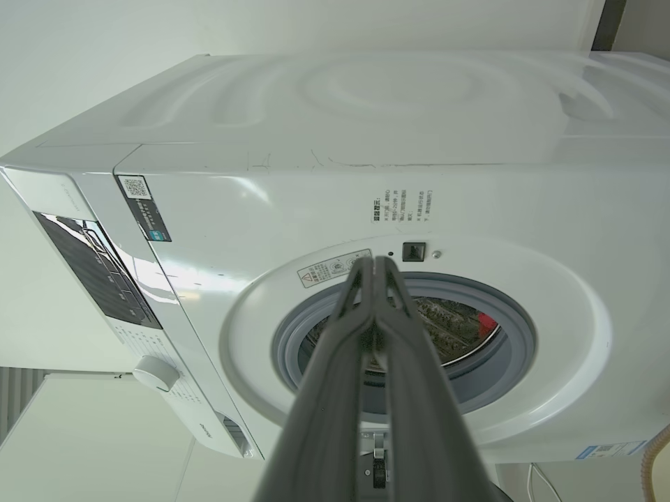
camera to point (532, 214) distance pls
Give it in cm. -> 27.0 cm.
Looking at this photo, would you say point (276, 70) is nearer to the camera than point (47, 312)? -> Yes.
Is point (525, 447) in front of point (187, 312), as seen from the camera? -> No.
Report the depth value at point (532, 346). Give it in cm. -> 41.1 cm.
Along the viewing direction, how far away is point (84, 56), in cm? -> 79.4 cm.
